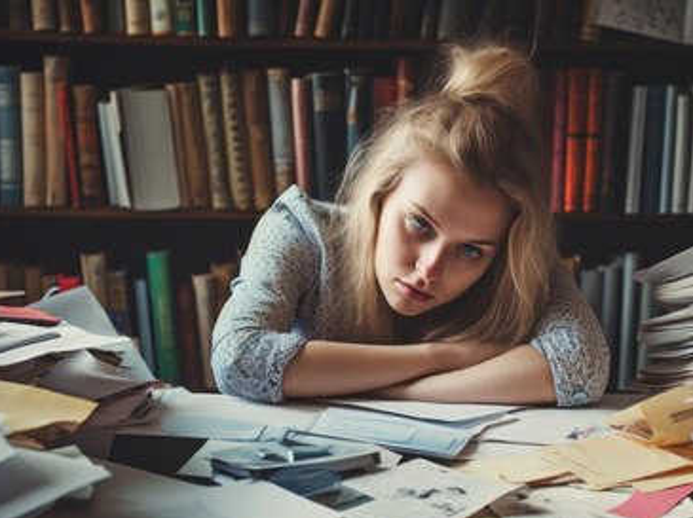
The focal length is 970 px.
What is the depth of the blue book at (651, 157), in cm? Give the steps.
Opposite edges: (657, 85), (648, 213)
True size ≈ 30.4 cm
Apparent size = √((657 - 648)² + (213 - 85)²) = 128 px
Distance from the camera = focal length × true size / apparent size = 970 × 30.4 / 128 = 230.4 cm
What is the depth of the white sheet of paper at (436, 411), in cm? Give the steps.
Opposite edges: (329, 402), (518, 411)
True size ≈ 24.0 cm
Apparent size = √((518 - 329)² + (411 - 402)²) = 189 px
Distance from the camera = focal length × true size / apparent size = 970 × 24.0 / 189 = 123.2 cm
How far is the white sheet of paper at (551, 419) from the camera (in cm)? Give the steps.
Opposite edges: (485, 431), (633, 404)
True size ≈ 18.3 cm
Apparent size = √((633 - 485)² + (431 - 404)²) = 150 px
Distance from the camera = focal length × true size / apparent size = 970 × 18.3 / 150 = 118.3 cm
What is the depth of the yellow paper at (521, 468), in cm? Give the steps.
Opposite edges: (478, 472), (566, 467)
True size ≈ 8.9 cm
Apparent size = √((566 - 478)² + (472 - 467)²) = 88 px
Distance from the camera = focal length × true size / apparent size = 970 × 8.9 / 88 = 98.1 cm
